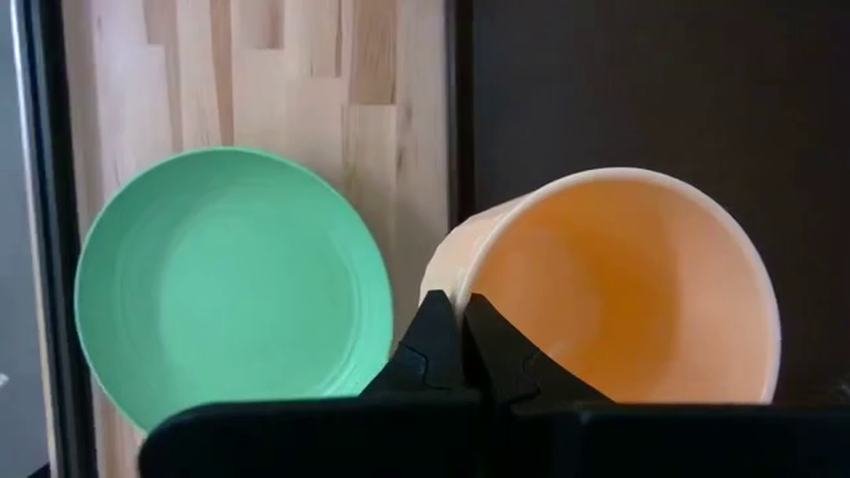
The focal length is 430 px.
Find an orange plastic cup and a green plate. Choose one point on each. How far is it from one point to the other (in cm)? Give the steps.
Orange plastic cup: at (612, 260), depth ≈ 15.5 cm
Green plate: at (234, 303), depth ≈ 36.2 cm
Offset across the image ≈ 23.4 cm
Depth offset = 36.2 - 15.5 = 20.7 cm
Distance = √(offset across the image² + depth offset²) = √(23.4² + 20.7²) = 31.2 cm
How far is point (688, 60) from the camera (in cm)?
32.1
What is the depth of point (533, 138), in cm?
33.3
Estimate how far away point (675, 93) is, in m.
0.324
